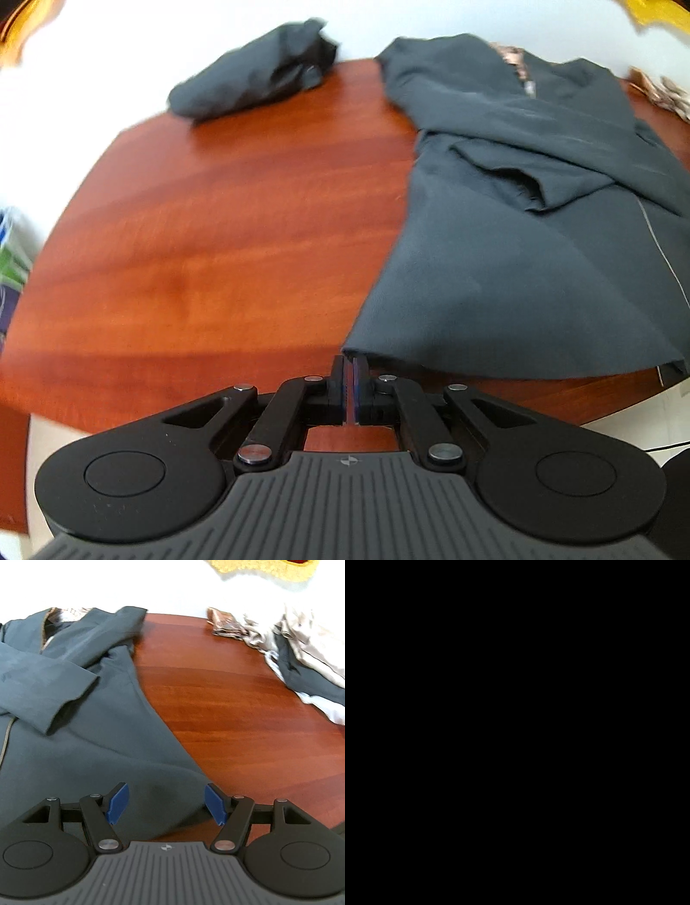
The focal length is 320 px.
Question: Are the camera and the red-brown wooden table seen at (224, 224) separated by more than 0.68 metres?
Answer: No.

Question: Is the surface at (332, 55) at less than 0.28 metres from the camera?
Answer: No.

Question: Estimate, in the real 3D scene, the distance from the crumpled dark garment seen at (255, 73) to the red-brown wooden table seen at (224, 224). (Unit: metres)
Answer: 0.271 metres.

Question: Give me the range from the camera to the crumpled dark garment seen at (255, 73). (Unit: metres)
Answer: 0.395 metres.

Question: Which is farther from the spot the photo was taken from, the surface at (232, 294) or the surface at (237, 234)?
Answer: The surface at (237, 234).

